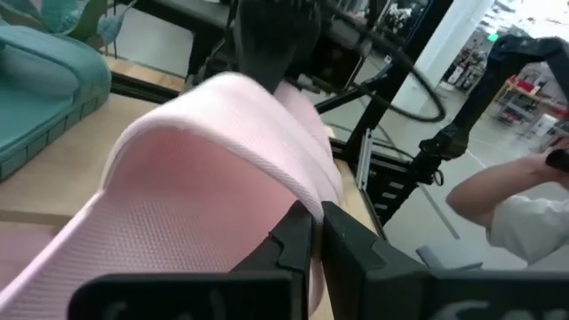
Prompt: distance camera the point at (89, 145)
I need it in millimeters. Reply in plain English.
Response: The depth is 342 millimetres.

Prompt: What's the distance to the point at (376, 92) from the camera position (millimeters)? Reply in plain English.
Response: It's 672 millimetres away.

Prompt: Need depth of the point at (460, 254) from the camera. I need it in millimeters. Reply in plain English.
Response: 951 millimetres.

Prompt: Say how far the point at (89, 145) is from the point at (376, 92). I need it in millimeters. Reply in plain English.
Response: Straight line: 573 millimetres.

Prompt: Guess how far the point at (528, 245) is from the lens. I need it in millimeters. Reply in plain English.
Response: About 658 millimetres from the camera.

